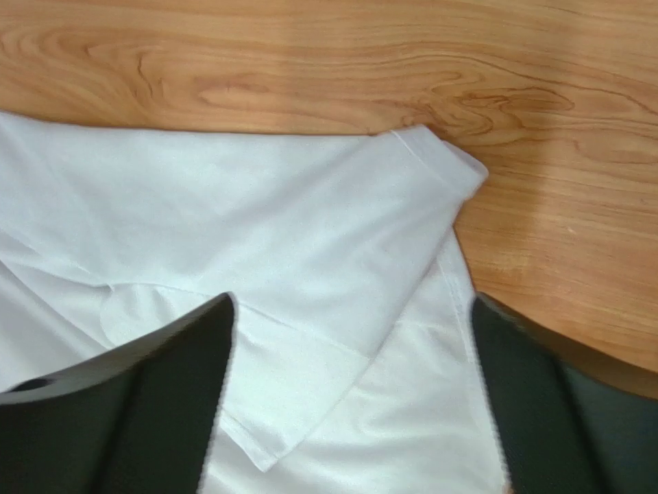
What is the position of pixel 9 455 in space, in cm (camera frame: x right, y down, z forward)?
(-4.0, 2.6, 5.7)

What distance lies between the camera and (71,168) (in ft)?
1.06

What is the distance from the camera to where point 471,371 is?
26.1 cm

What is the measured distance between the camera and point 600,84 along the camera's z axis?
0.639 ft

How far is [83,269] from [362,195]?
0.23 meters

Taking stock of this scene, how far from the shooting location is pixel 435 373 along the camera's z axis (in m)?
0.27

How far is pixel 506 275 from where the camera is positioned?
23.7cm

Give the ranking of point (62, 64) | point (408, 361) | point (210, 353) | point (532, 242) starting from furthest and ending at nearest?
1. point (62, 64)
2. point (408, 361)
3. point (532, 242)
4. point (210, 353)

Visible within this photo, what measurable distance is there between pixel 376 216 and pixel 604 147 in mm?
120

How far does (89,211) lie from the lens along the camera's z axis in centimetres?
32.9

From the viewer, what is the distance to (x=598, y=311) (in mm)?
225

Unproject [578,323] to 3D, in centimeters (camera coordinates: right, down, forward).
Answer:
(13.6, 4.1, 23.0)

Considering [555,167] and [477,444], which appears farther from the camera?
[477,444]

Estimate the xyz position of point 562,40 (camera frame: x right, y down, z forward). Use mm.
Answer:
(108, -95, 195)

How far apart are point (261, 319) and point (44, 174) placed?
192mm

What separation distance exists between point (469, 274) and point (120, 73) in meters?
0.25

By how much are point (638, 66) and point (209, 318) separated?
209 mm

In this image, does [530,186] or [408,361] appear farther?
[408,361]

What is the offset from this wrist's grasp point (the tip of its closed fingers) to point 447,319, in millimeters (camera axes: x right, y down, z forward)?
(61, 26, 108)

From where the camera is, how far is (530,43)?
200 millimetres

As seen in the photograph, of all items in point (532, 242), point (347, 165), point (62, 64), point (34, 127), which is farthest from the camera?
point (34, 127)

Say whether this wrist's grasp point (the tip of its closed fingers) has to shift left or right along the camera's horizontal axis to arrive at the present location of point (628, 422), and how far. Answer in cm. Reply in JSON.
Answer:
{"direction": "right", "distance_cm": 3.4}

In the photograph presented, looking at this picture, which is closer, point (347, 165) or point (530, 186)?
point (530, 186)

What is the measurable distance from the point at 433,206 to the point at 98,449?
0.20 m

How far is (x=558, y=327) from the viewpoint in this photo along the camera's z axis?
0.772 feet

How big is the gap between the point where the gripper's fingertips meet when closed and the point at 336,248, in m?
0.12

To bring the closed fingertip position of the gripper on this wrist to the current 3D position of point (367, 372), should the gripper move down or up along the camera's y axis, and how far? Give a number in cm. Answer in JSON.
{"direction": "down", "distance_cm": 6.5}
